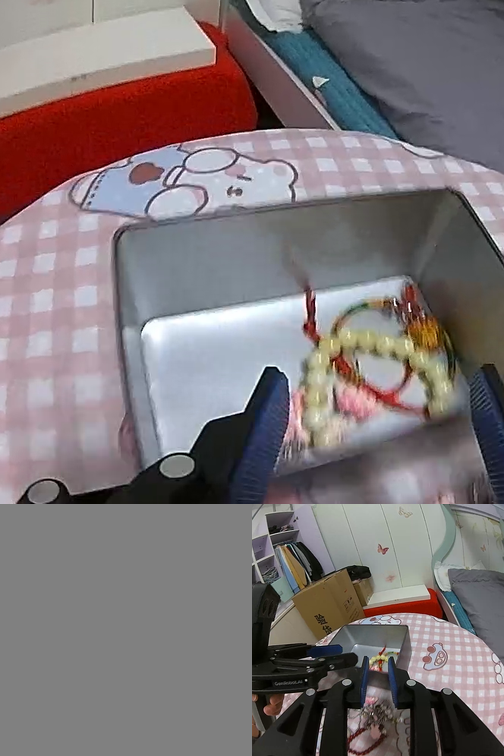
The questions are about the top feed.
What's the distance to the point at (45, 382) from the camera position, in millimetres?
193 millimetres
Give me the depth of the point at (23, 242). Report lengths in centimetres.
24.2 centimetres
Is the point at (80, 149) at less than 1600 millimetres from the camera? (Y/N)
Y
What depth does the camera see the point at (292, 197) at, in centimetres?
26.7 centimetres
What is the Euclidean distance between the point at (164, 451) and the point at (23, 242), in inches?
5.5 inches
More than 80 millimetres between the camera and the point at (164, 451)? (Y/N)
Y
